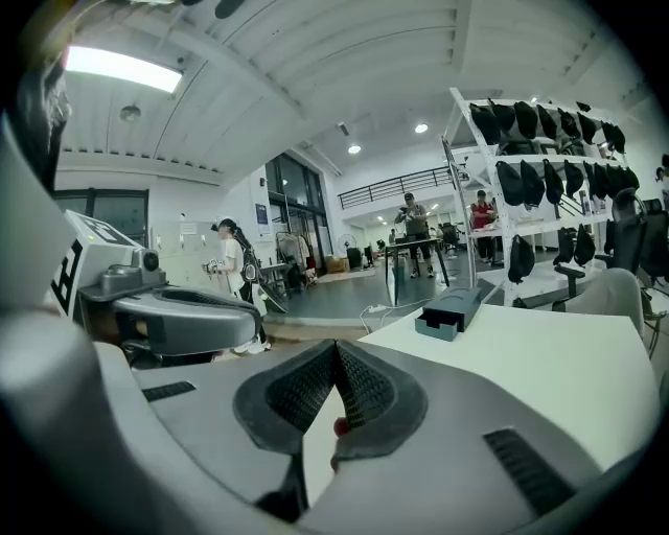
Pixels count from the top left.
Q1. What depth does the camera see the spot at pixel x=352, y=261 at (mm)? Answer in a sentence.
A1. The distance between the lens and the spot at pixel x=352, y=261 is 5611 mm.

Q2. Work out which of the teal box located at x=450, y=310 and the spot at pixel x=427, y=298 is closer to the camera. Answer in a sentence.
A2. Of the teal box located at x=450, y=310 and the spot at pixel x=427, y=298, the lower depth value goes to the teal box located at x=450, y=310.

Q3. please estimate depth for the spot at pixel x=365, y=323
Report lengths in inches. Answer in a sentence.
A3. From where the picture was taken, the spot at pixel x=365, y=323 is about 65.5 in away.

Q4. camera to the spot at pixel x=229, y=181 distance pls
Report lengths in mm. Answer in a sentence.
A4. From the viewpoint of this photo, the spot at pixel x=229, y=181 is 2346 mm away.

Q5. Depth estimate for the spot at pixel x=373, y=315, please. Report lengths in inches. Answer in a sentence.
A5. In this image, the depth of the spot at pixel x=373, y=315 is roughly 67.5 in.

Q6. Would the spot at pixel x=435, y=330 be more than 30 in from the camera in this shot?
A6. No

